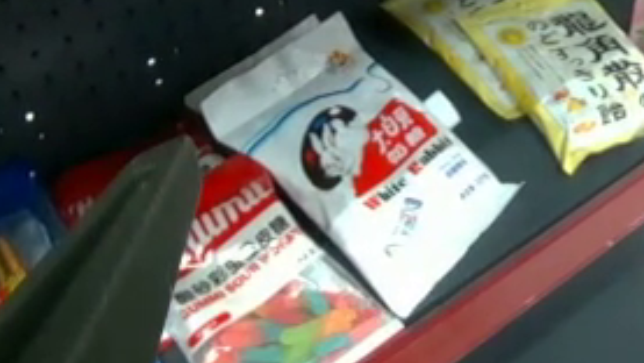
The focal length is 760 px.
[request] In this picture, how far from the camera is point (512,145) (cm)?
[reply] The depth is 58.4 cm.
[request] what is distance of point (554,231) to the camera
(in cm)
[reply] The depth is 53.7 cm.
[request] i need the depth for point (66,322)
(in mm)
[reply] Looks like 91 mm.
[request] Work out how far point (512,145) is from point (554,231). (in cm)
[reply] 8.3 cm
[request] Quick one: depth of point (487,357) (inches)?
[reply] 34.0 in or so.
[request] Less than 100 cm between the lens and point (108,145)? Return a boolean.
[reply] True
